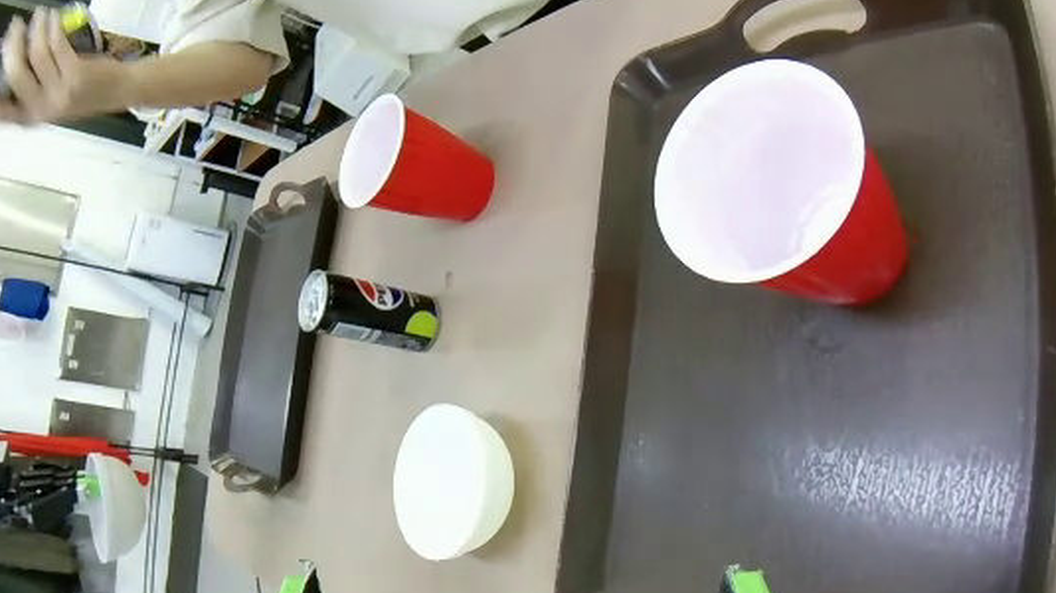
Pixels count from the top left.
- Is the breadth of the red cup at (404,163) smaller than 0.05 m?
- no
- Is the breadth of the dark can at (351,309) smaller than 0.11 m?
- yes
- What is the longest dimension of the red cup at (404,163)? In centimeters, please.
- Roughly 13.1 cm at its longest.
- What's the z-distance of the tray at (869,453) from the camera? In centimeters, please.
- 32.3 cm or so.
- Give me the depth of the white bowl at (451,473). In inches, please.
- The white bowl at (451,473) sits about 20.2 in away.
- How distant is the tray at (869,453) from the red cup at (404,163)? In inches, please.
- Around 15.3 in.
